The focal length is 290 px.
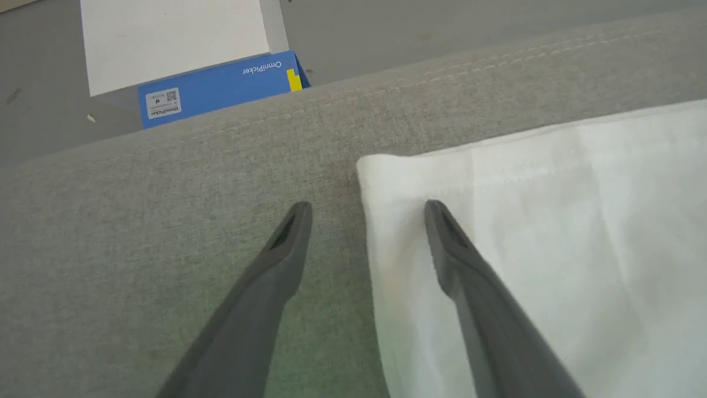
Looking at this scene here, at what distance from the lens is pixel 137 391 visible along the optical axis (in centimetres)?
10.6

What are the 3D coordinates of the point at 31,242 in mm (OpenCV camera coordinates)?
(-136, 19, 118)

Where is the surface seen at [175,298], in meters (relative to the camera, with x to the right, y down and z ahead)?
(-0.065, 0.037, 0.107)

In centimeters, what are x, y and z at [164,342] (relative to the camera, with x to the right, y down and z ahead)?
(-7.0, 5.3, 10.7)

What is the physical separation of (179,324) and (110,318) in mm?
27

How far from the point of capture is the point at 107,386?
0.351 feet

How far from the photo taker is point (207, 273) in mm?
107

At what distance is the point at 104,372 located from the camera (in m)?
0.11

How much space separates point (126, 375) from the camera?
106mm

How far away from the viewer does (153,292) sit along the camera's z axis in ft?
0.35

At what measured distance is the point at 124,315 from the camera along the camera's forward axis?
10.8cm

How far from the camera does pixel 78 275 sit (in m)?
0.11

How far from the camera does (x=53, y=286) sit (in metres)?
0.11
